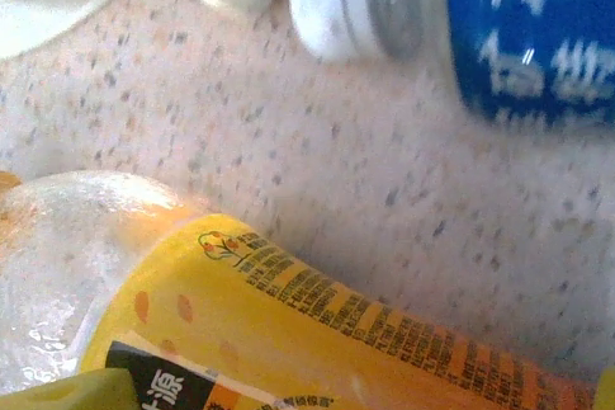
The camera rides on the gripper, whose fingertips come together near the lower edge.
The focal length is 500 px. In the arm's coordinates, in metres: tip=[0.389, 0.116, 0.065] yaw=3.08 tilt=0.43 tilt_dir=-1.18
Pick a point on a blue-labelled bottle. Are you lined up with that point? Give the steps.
Blue-labelled bottle: at (571, 6)
Spot straight below the gripper: (364, 392)
Offset right in the image: about 0.034 m
Offset up in the image: about 0.065 m
Image right, in the arm's axes = (cos(yaw), sin(yaw)) = (cos(3.08), sin(3.08)) = (-0.998, 0.062)
Image up, in the arm's axes = (-sin(yaw), cos(yaw)) = (-0.062, -0.998)
Move = offset right * image right + offset up * image up = 0.034 * (-0.998, 0.062) + 0.065 * (-0.062, -0.998) = (-0.038, -0.063) m
Goal = tip + move = (0.389, 0.116) + (-0.038, -0.063) = (0.351, 0.053) m
Length of the move = sqrt((-0.038)^2 + (-0.063)^2) = 0.074 m
Lined up (within 0.02 m)? 0.074 >= 0.02, so no
